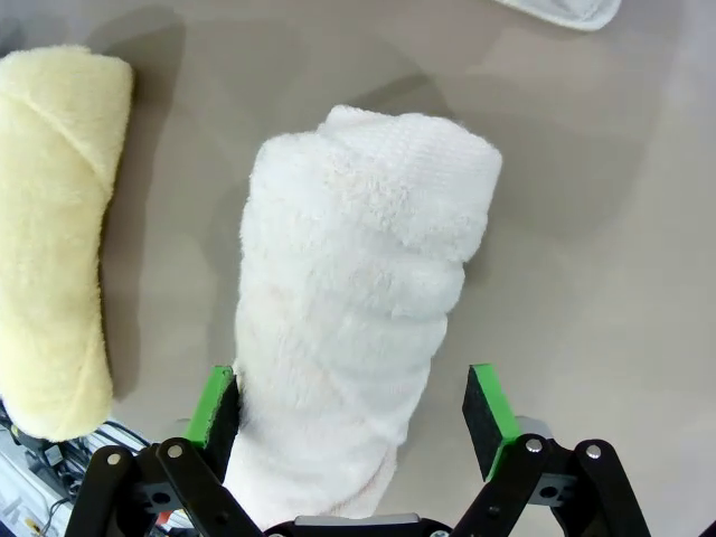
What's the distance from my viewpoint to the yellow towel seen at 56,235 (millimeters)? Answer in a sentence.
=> The yellow towel seen at 56,235 lies at roughly 144 mm from the camera.
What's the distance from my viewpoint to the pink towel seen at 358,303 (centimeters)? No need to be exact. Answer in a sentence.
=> In this image, the depth of the pink towel seen at 358,303 is roughly 11 cm.
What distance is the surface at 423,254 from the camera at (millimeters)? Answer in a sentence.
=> The surface at 423,254 has a depth from the camera of 108 mm.
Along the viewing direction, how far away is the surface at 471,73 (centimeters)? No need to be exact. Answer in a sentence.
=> The camera is separated from the surface at 471,73 by 14 cm.
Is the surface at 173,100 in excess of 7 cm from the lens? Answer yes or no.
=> Yes
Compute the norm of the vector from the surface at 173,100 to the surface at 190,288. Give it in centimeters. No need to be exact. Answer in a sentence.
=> In the real scene, the surface at 173,100 and the surface at 190,288 are separated by 9 cm, point to point.
